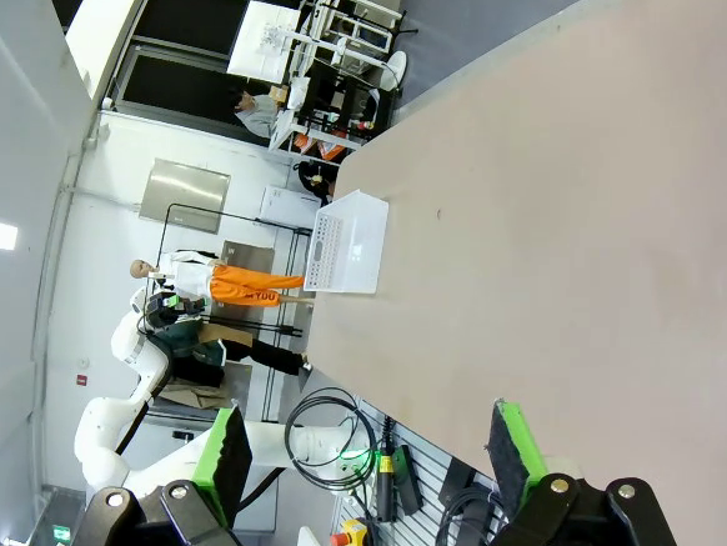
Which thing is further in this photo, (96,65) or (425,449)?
(96,65)

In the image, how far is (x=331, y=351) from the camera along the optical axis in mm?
1090

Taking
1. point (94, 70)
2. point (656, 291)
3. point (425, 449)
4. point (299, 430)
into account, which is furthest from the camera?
point (94, 70)

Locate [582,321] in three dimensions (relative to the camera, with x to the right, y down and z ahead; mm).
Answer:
(231, 51, 438)

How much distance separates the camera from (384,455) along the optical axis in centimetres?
99.8

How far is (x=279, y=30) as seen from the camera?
9.946 ft

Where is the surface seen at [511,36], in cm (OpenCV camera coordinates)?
(74.4, -120.4, 200.9)

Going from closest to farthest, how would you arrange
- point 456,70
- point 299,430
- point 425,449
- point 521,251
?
point 521,251 → point 425,449 → point 299,430 → point 456,70

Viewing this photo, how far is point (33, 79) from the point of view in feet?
7.93

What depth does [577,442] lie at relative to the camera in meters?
0.41

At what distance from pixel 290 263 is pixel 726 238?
4.34 m

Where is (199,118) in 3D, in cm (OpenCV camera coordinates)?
(-166.5, -157.2, 422.3)

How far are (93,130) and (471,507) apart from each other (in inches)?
181.65

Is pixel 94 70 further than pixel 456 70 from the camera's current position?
Yes

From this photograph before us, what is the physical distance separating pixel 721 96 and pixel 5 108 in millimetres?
3424

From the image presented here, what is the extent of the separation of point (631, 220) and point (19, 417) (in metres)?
4.62

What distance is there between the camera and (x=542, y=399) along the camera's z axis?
46.8cm

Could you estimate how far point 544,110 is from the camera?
54.2cm

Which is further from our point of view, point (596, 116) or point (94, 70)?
point (94, 70)

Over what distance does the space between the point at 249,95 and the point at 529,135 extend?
377.8cm

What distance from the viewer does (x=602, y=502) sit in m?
0.10

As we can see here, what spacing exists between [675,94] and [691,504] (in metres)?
0.39

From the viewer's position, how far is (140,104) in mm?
4006
